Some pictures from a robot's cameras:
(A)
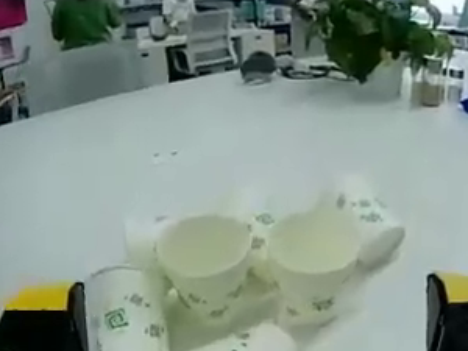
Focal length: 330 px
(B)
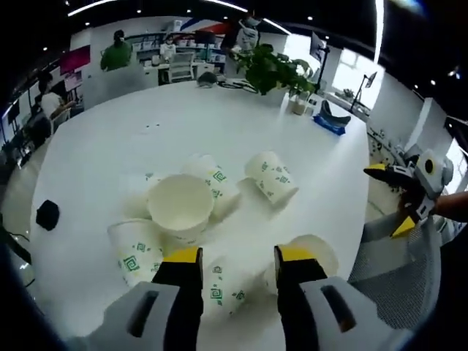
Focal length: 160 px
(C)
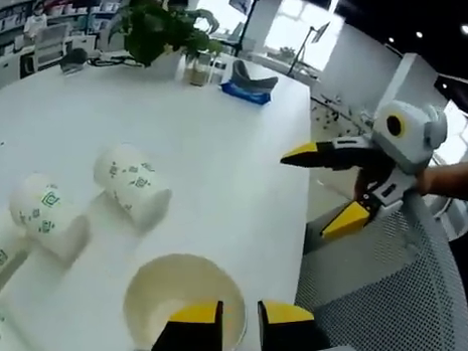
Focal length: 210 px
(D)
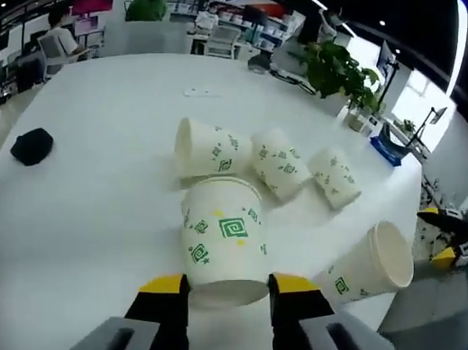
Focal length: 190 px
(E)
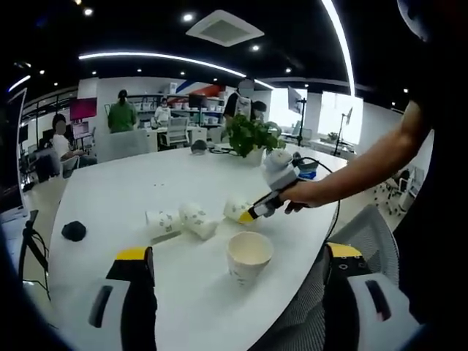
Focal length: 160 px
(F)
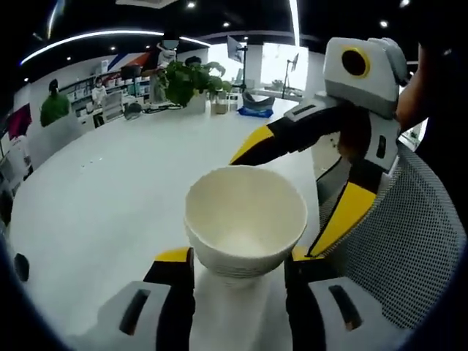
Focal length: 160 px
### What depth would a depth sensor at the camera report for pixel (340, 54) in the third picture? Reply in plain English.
It's 4.174 m away.

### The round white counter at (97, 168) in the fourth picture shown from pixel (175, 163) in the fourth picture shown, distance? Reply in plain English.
Best guess: 0.109 m.

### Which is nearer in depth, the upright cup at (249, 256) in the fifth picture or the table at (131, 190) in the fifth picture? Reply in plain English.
The upright cup is the nearer one.

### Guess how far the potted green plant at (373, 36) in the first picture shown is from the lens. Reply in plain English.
Approximately 0.670 m.

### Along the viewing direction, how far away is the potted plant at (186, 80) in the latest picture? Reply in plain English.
Maybe 0.562 m.

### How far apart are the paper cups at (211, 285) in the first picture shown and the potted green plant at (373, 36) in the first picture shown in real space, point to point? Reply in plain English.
About 0.685 m, straight-line.

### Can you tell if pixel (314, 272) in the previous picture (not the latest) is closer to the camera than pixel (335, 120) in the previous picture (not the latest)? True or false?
true

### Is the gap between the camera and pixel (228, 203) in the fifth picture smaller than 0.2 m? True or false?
false

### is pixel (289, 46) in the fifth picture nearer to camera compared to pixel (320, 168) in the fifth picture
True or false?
false

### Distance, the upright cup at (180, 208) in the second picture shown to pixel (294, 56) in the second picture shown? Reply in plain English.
Around 6.051 m.

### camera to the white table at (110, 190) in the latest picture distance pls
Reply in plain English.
0.234 m or so.

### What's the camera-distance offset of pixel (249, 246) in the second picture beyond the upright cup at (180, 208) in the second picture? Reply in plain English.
0.059 m, approximately.

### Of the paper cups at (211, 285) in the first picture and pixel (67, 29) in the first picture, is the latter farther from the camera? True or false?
true

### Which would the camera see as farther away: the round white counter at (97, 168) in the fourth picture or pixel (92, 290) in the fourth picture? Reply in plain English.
I'd go with the round white counter at (97, 168) in the fourth picture.

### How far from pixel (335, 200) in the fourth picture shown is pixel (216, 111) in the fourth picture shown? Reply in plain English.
About 0.291 m.

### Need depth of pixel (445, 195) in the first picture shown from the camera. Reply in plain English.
0.384 m.

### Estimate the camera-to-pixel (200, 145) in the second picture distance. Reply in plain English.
The camera is 0.361 m from pixel (200, 145) in the second picture.

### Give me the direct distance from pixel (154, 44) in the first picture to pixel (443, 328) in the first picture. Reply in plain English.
approx 2.961 m

